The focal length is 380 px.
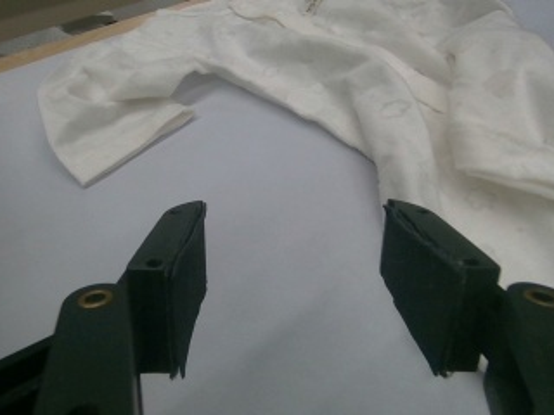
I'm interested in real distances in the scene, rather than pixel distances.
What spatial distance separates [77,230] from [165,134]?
8.4 centimetres

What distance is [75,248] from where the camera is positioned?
176mm

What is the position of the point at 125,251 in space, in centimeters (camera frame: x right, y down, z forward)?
(-7.2, 2.1, 17.4)

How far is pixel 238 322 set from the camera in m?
0.149

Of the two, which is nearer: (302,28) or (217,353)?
(217,353)

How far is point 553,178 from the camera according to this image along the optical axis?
0.575 feet

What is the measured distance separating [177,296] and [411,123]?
19.0 centimetres

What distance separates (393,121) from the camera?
22.5 centimetres

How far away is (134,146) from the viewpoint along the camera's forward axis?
0.227 metres

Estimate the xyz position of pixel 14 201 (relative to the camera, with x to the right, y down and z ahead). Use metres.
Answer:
(-0.146, -0.003, 0.199)

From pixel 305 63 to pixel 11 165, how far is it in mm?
214

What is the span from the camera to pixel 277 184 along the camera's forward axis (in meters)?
0.201

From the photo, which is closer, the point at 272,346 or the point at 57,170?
the point at 272,346

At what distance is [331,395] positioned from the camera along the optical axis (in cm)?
13.0

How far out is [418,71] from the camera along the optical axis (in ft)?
0.902

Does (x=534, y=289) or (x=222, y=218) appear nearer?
(x=534, y=289)

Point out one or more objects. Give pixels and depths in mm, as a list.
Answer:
- romper [411, 78]: 267 mm

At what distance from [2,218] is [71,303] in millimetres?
170
